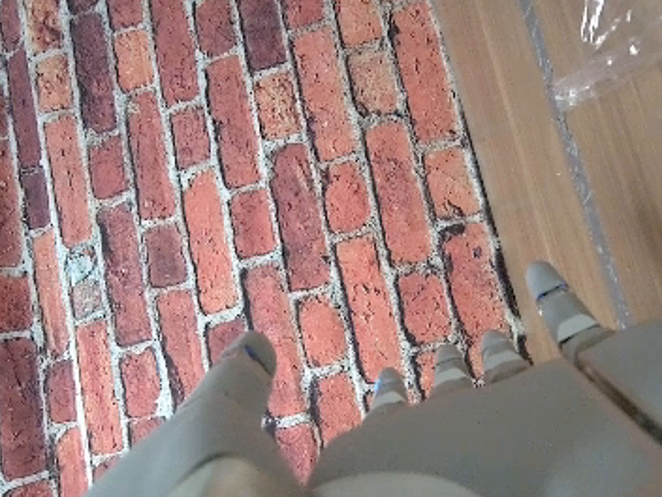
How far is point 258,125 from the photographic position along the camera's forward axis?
0.624 meters

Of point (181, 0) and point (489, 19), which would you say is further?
point (181, 0)

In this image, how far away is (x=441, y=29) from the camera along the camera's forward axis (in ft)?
1.857

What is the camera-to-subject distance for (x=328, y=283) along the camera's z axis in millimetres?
557

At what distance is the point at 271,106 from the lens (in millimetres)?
622

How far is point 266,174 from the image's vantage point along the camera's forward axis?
60.8cm

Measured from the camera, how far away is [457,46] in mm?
497

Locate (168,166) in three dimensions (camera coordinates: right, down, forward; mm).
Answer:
(-228, -104, 651)

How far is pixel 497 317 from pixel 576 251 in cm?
23.2

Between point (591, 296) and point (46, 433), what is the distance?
74.0 centimetres

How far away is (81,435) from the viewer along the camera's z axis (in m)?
0.631

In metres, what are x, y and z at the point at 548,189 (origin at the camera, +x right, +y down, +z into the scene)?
(0.167, -0.041, 0.306)

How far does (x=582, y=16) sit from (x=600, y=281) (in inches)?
5.49

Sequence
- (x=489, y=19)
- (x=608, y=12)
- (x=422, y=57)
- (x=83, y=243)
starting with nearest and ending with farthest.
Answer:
(x=608, y=12), (x=489, y=19), (x=422, y=57), (x=83, y=243)

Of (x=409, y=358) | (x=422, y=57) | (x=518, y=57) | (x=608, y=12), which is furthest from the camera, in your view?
(x=422, y=57)

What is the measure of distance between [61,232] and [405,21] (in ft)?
1.885

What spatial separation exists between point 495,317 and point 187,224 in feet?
1.439

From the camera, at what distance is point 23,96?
2.455 feet

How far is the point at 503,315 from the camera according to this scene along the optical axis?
491mm

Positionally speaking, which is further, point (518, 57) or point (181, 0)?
point (181, 0)

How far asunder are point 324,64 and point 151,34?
277mm

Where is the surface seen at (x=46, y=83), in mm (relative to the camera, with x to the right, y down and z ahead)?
(-433, -229, 738)

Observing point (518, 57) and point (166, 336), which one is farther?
point (166, 336)
